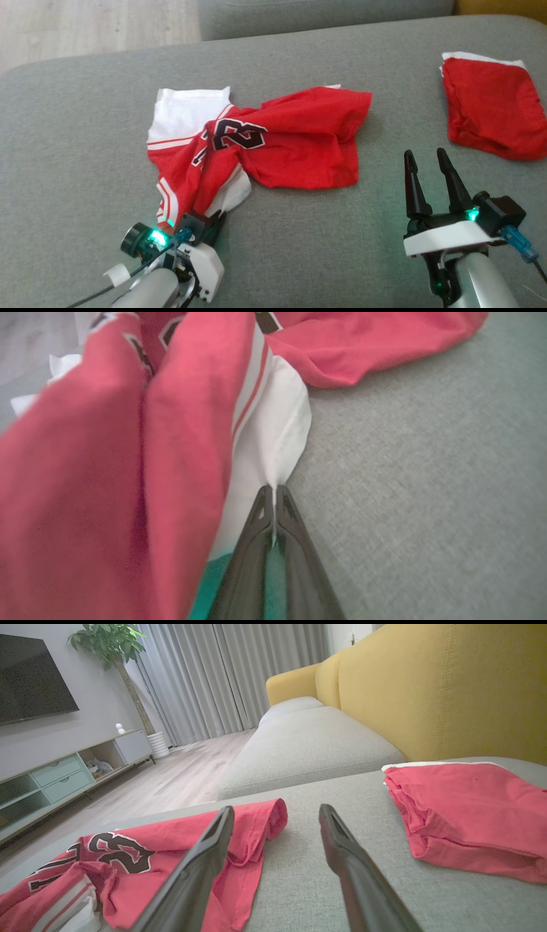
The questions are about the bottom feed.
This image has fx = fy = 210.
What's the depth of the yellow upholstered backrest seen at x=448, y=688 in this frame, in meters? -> Roughly 0.429 m.
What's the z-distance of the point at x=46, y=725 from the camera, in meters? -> Roughly 1.917 m.
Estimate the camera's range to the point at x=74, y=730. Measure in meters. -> Roughly 2.173 m.
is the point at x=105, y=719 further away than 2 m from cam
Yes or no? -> Yes.
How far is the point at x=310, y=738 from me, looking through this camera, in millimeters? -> Roughly 723 mm.
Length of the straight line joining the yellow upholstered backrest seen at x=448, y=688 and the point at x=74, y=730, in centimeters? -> Roughly 308.1 cm.
